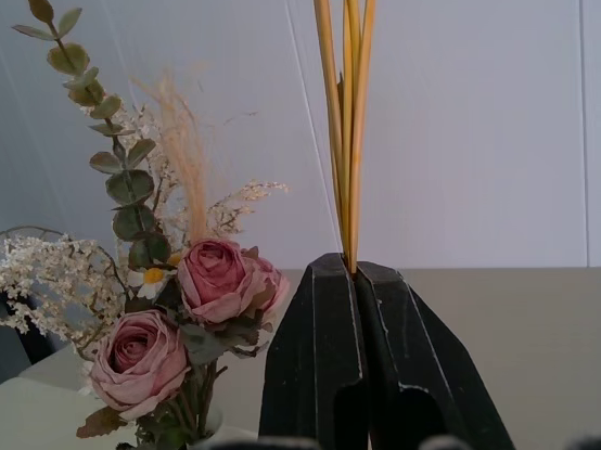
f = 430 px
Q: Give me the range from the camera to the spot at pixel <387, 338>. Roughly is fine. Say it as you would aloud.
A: Six centimetres.
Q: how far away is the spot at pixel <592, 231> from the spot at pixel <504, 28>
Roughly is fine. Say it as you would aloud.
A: Twenty-nine centimetres.
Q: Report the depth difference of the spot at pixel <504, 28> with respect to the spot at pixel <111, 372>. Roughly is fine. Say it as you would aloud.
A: Thirty-four centimetres.
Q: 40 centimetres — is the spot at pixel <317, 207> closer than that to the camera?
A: No.
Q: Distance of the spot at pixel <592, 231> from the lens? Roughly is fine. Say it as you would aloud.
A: Fifty-seven centimetres.
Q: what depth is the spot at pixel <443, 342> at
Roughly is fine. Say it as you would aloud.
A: Seven centimetres.
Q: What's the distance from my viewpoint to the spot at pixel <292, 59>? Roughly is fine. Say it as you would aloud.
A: Sixty-seven centimetres.
